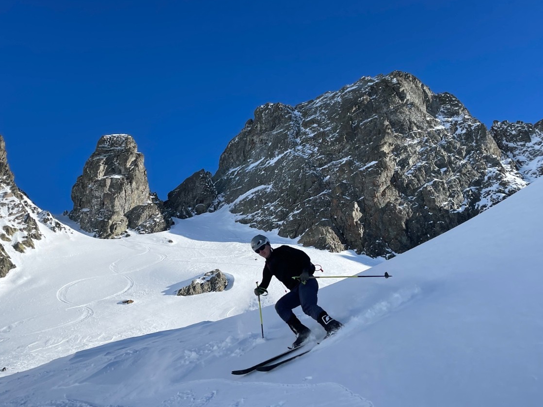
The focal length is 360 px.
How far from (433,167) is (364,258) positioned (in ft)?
89.3

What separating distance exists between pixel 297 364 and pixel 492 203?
7490 centimetres

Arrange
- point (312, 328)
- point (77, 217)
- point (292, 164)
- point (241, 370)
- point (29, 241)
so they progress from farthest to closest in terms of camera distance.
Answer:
point (292, 164) → point (77, 217) → point (29, 241) → point (312, 328) → point (241, 370)

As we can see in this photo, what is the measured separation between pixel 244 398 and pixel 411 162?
78.5 metres

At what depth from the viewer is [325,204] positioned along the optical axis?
2806 inches

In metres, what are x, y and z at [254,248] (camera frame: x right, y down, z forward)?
(-0.30, 0.76, 6.11)

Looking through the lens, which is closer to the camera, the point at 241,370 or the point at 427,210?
the point at 241,370

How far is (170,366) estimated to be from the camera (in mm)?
5522

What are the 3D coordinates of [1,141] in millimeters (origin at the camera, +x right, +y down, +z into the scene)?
(-47373, -10992, 58535)

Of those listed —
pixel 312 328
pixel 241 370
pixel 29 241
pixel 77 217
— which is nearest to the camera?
pixel 241 370

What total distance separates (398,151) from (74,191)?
66.2m

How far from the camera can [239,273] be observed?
1728 inches

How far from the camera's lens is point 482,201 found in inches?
2857

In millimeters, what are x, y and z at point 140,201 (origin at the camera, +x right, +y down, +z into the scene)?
(-26570, -325, 70997)

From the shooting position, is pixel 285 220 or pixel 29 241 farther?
pixel 285 220

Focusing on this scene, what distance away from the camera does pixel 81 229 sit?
64.3 meters

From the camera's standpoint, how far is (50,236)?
171ft

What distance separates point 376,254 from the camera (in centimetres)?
6613

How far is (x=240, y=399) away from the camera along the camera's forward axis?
3.96 metres

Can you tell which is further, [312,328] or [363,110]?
[363,110]

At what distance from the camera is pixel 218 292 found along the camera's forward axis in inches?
1544

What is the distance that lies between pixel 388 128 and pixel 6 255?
70363 mm

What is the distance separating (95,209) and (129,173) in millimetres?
10158
